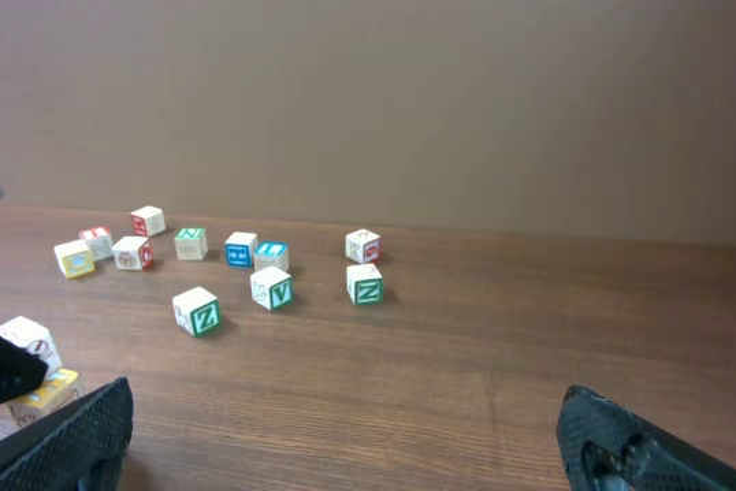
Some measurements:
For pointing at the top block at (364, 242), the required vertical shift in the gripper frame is down.
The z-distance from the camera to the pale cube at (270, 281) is 44.2 cm.
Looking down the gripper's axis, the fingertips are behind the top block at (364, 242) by 40.6 cm.
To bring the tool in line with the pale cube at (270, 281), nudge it left.
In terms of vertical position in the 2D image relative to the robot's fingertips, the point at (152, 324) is further up.
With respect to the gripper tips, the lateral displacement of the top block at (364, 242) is 1.9 cm to the right.
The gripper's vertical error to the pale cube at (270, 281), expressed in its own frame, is 14.6 cm down.
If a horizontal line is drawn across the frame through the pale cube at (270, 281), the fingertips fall below it.
